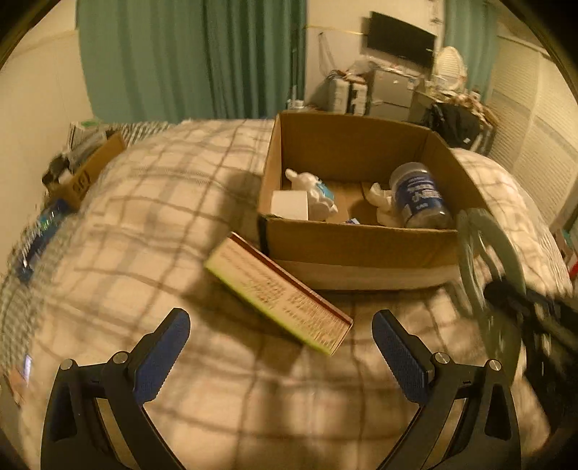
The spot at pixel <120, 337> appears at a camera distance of 11.8 centimetres.
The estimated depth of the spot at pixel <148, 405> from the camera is 9.1 centimetres.
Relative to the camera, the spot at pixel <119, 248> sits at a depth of 17.6 centimetres.
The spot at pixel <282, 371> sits 15.4 centimetres from the camera.
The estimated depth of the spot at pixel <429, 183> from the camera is 20.9 centimetres.
